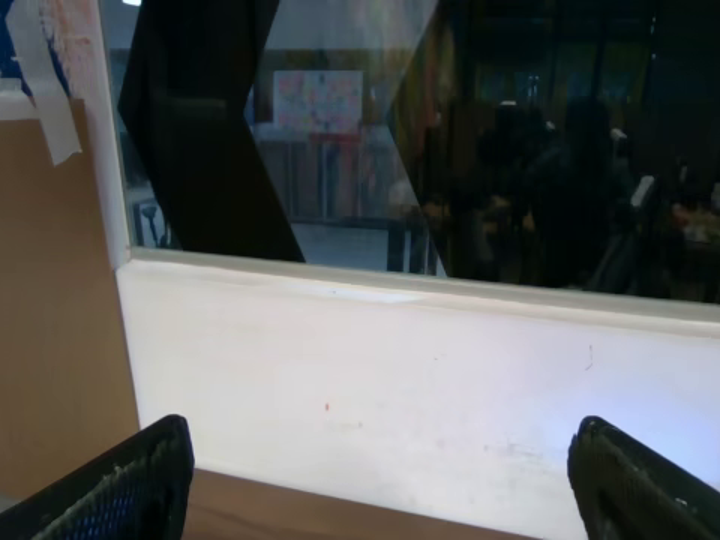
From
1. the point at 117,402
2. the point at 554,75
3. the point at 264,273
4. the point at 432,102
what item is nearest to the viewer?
the point at 554,75

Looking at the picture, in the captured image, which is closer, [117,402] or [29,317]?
[29,317]

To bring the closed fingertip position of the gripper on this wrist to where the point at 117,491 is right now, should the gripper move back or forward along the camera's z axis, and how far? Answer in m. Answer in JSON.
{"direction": "back", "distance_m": 0.022}

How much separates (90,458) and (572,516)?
2.381 feet

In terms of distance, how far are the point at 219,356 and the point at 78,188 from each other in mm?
312

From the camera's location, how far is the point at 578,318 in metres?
0.606

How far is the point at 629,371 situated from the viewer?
0.606 meters

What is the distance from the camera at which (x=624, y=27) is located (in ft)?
1.739

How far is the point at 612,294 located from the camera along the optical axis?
2.031 feet

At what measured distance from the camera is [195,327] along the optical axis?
30.10 inches

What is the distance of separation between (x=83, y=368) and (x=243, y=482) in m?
0.315

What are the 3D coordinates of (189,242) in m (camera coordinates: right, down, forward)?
(-0.262, -0.043, 0.762)

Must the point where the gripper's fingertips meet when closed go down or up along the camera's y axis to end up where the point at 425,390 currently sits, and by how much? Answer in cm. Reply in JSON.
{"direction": "down", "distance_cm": 13.8}

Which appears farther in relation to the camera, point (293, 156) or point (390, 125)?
point (293, 156)

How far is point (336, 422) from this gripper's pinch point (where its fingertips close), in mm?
684

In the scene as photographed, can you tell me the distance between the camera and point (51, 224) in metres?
0.649

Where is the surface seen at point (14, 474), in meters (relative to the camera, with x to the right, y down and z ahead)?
(-0.444, 0.263, 0.636)

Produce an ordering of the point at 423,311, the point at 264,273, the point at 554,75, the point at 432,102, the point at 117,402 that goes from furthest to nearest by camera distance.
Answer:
1. the point at 117,402
2. the point at 264,273
3. the point at 423,311
4. the point at 432,102
5. the point at 554,75

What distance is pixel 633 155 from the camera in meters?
0.566

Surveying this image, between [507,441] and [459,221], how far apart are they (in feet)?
1.049

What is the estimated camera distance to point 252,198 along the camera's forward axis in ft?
2.334

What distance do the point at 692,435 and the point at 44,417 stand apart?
33.82 inches

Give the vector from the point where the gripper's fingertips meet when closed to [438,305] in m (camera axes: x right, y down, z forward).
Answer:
(0.102, 0.013, 0.553)

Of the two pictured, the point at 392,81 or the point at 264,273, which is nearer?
the point at 392,81

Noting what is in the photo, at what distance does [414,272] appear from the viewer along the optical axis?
2.231ft

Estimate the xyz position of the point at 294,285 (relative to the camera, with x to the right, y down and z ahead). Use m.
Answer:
(-0.092, 0.022, 0.699)

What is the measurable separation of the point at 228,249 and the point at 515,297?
42.4 cm
